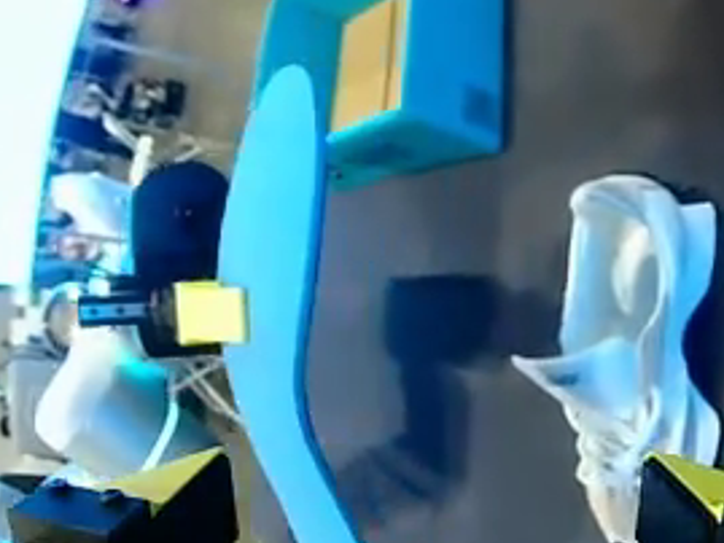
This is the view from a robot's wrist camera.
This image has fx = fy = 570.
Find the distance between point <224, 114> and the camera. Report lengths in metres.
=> 3.699
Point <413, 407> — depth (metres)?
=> 0.664
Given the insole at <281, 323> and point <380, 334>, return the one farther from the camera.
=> point <380, 334>
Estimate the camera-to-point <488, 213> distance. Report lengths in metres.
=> 0.592
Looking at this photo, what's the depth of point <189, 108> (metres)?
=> 4.439
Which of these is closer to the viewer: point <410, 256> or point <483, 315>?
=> point <483, 315>
